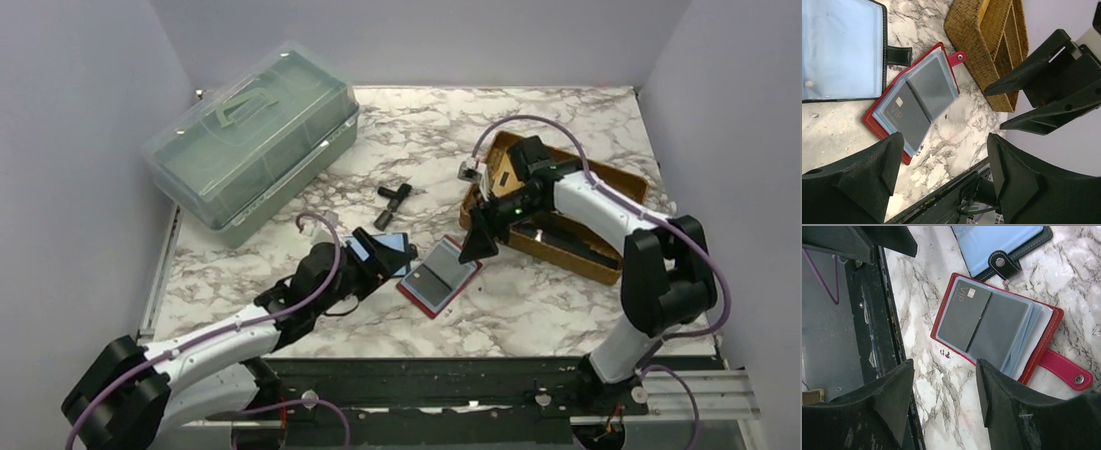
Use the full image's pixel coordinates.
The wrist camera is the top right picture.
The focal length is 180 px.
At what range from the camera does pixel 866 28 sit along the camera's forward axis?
18.0cm

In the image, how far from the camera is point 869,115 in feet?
0.644

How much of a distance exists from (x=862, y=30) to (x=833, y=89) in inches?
2.50

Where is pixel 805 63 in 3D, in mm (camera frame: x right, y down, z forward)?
(-116, -40, 142)

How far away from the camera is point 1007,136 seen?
767 millimetres

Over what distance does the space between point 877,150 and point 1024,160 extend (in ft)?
0.255

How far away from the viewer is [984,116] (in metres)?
0.518

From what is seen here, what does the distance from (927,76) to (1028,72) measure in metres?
0.140

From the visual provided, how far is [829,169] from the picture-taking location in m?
0.075

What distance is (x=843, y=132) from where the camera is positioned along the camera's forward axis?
0.183 metres

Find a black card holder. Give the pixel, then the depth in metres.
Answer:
(839, 47), 0.161 metres

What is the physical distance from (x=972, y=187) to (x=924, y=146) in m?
0.250

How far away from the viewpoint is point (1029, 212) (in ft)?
0.230

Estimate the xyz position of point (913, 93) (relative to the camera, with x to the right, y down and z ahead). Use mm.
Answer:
(-53, -28, 243)

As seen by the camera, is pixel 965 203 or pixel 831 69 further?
pixel 965 203

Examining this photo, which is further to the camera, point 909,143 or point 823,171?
point 909,143

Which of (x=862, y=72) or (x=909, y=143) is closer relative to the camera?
(x=862, y=72)

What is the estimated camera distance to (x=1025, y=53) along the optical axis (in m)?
0.609
